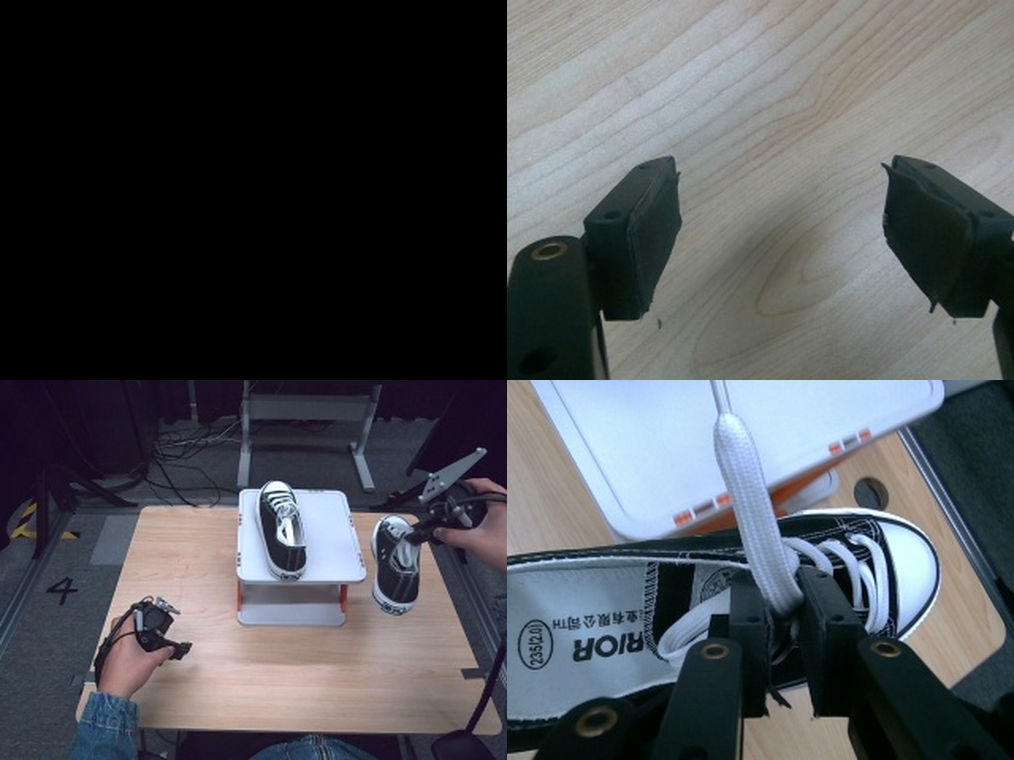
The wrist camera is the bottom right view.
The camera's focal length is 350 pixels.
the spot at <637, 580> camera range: 0.133 meters
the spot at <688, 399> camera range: 0.202 meters
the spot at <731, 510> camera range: 0.203 meters
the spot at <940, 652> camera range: 0.421 meters
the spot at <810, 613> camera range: 0.086 meters
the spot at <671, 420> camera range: 0.196 meters
